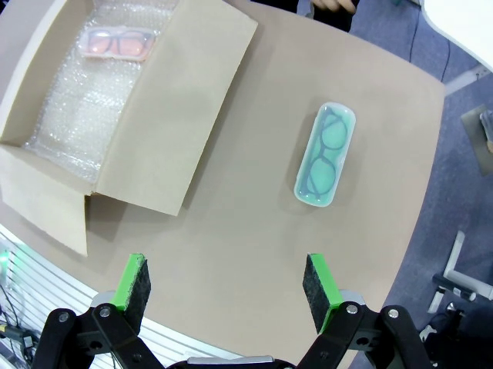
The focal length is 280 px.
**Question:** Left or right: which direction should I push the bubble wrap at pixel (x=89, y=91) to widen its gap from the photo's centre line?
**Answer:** Left.

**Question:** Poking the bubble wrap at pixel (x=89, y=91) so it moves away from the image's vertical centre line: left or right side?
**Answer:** Right.

